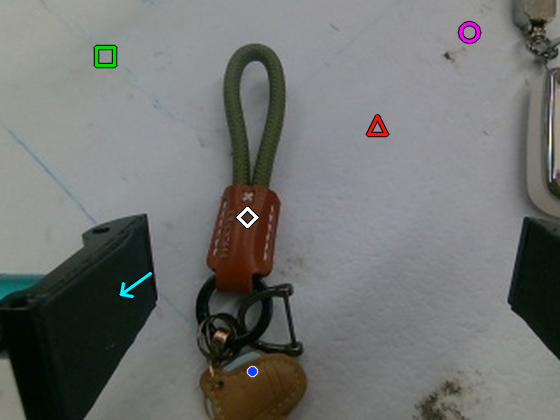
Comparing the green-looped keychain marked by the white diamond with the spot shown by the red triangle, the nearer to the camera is the green-looped keychain marked by the white diamond.
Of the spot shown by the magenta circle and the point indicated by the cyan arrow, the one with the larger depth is the spot shown by the magenta circle.
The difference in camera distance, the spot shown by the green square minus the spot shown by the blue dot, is 5.3 cm.
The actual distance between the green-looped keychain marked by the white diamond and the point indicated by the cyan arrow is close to 6.5 cm.
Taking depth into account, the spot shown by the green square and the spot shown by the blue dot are 15.6 cm apart.
